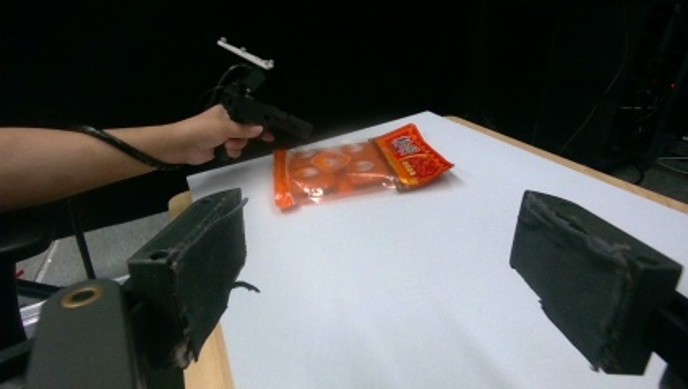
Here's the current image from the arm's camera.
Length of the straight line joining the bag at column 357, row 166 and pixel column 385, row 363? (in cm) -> 30.6 cm
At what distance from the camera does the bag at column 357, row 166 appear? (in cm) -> 52.8 cm
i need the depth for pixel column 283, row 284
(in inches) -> 14.4 in
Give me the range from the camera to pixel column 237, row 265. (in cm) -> 9.1 cm
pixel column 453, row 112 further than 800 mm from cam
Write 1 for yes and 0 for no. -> 1
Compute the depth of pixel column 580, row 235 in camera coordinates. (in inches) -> 2.9 in
